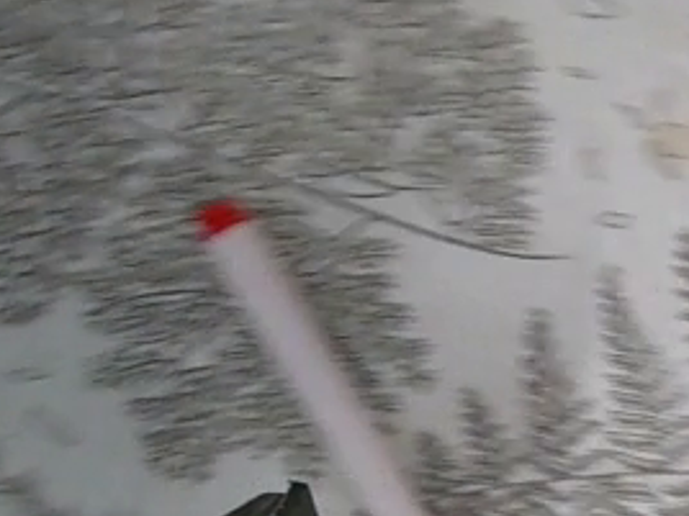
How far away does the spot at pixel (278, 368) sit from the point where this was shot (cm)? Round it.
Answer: The spot at pixel (278, 368) lies at roughly 21 cm from the camera.
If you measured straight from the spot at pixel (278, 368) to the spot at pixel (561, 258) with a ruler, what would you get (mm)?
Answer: The straight-line distance between the spot at pixel (278, 368) and the spot at pixel (561, 258) is 59 mm.
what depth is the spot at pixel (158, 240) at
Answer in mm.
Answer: The range from the camera to the spot at pixel (158, 240) is 209 mm.
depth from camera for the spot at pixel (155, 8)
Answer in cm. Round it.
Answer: The camera is separated from the spot at pixel (155, 8) by 21 cm.
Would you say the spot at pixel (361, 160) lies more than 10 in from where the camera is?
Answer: no
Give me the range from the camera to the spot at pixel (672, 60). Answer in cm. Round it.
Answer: From where the picture was taken, the spot at pixel (672, 60) is about 23 cm away.
